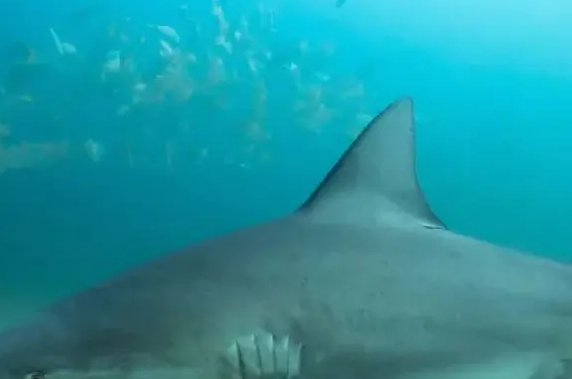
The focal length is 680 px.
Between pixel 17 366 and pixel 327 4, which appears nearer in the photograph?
pixel 17 366

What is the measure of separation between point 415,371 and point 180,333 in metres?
1.08

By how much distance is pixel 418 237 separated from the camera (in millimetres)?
3324

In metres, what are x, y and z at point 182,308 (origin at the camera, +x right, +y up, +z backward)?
(-0.38, -0.43, -2.44)

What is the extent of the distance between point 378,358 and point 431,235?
846 millimetres

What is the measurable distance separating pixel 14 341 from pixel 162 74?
65.6ft

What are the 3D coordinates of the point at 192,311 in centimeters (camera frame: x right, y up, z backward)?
(-34, -44, -245)

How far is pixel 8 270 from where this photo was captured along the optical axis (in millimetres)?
53479

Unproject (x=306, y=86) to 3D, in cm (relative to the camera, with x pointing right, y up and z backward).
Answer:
(82, 410, -2818)

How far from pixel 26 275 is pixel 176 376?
159 feet

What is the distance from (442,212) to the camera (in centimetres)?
7795

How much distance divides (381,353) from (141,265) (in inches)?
41.4

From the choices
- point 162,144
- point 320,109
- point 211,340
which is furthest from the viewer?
point 162,144

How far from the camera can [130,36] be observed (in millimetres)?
30845

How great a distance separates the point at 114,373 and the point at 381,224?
63.8 inches

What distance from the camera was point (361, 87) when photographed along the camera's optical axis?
3581cm

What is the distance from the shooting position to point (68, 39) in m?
40.6

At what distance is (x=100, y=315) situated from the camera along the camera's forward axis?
2.34m

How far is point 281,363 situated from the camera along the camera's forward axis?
250 centimetres

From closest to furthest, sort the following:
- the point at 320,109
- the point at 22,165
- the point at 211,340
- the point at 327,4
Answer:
the point at 211,340, the point at 320,109, the point at 22,165, the point at 327,4

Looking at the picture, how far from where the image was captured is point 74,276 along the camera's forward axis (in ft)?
156

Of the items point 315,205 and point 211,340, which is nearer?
point 211,340

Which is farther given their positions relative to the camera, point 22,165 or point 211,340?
point 22,165
